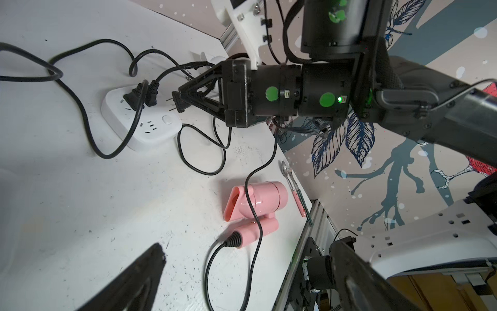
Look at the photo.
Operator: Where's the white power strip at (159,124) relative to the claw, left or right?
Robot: Left, no doubt.
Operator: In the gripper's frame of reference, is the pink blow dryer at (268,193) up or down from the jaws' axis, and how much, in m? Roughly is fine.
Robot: It's 0.15 metres down.
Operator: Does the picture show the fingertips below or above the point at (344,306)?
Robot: The fingertips appear above the point at (344,306) in the picture.
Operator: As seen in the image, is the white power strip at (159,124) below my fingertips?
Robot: No.
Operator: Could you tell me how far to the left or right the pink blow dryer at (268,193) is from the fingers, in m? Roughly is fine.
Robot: I'd say 0.04 metres right.
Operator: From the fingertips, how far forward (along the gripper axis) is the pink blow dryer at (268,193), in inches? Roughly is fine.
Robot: Approximately 9 inches.
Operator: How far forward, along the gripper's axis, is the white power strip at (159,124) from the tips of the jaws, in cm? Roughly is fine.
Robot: Approximately 22 centimetres.
